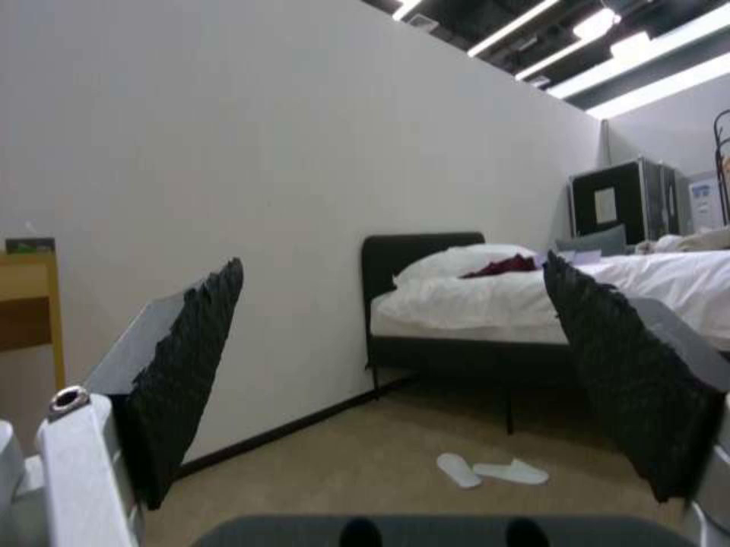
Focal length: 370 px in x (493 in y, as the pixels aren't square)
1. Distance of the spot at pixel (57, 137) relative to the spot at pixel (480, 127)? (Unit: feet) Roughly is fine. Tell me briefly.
Somewhere around 10 ft.
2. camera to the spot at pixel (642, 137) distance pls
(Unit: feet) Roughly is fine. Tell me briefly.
Approximately 16 ft.
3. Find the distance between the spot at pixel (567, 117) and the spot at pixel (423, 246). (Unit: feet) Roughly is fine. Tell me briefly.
About 10 ft, straight-line.
